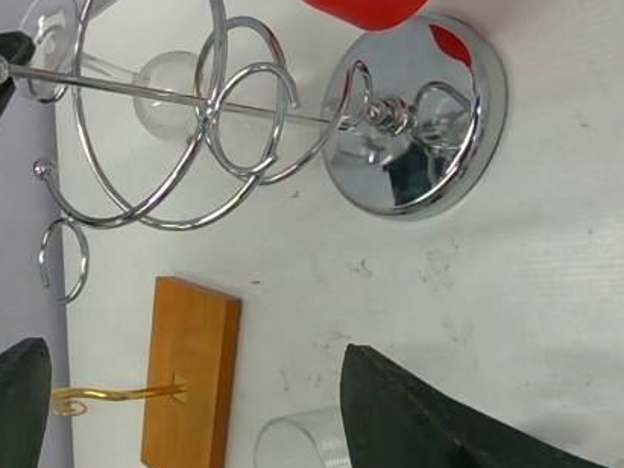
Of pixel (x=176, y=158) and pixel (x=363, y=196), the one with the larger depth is pixel (x=176, y=158).
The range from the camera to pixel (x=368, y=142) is 51 cm.
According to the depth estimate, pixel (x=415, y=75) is 48 cm from the camera.
